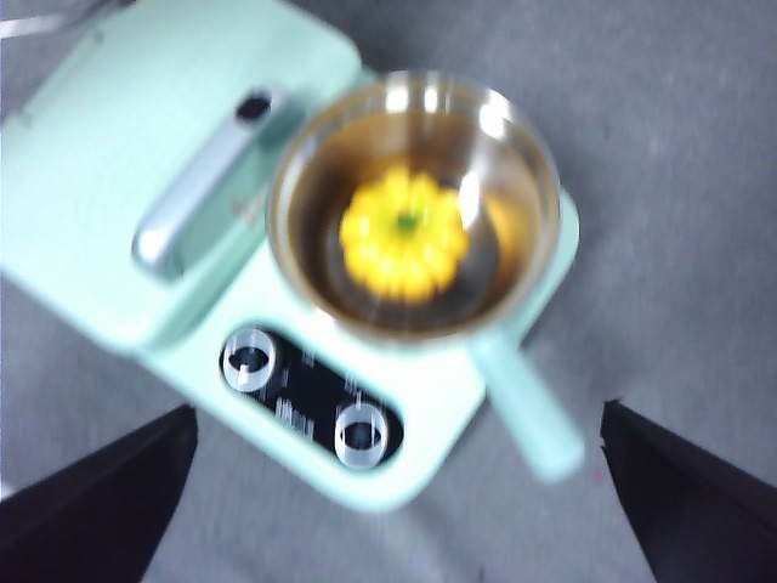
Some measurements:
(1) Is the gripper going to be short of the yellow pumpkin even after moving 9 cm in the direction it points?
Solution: Yep.
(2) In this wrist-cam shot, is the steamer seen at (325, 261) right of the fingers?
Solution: Nope.
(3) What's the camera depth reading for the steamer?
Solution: 31.2 cm.
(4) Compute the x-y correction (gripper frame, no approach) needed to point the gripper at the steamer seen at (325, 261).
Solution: 4.2 cm left, 2.6 cm down.
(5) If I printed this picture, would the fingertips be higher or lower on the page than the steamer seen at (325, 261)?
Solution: Lower.
